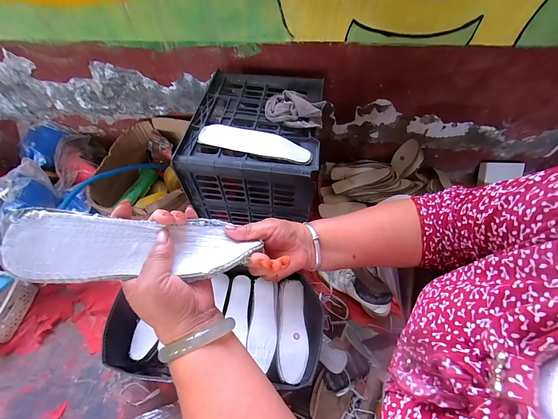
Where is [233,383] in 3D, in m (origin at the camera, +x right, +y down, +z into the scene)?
(-0.039, 0.150, 0.215)

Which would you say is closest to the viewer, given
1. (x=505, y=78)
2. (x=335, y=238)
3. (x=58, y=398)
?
(x=335, y=238)

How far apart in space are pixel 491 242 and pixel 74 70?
1086 mm

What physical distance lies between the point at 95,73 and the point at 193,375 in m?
0.931

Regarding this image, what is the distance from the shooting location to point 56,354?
702 millimetres

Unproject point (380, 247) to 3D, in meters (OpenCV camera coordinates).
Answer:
(0.131, 0.049, 0.324)

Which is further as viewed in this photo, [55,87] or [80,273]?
[55,87]

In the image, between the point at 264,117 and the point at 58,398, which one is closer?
the point at 264,117

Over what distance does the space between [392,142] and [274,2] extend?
611mm

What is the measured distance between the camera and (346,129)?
2.976 feet

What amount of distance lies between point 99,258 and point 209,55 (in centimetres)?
70.1

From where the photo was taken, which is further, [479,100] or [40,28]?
[479,100]

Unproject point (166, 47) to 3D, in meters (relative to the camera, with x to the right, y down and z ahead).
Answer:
(-0.321, -0.458, 0.709)

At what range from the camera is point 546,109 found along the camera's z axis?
0.820 meters

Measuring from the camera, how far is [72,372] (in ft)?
2.225

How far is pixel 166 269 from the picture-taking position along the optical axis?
0.233 metres

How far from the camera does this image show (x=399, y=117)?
854 millimetres

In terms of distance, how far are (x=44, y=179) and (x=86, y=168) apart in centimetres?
11.9

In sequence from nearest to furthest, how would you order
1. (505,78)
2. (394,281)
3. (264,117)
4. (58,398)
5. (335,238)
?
(335,238) < (394,281) < (264,117) < (58,398) < (505,78)

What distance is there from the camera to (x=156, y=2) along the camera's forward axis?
62.1 centimetres

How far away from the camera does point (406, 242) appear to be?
0.322 meters

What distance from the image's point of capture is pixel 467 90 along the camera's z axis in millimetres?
765

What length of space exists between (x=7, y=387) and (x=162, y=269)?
85.0 centimetres
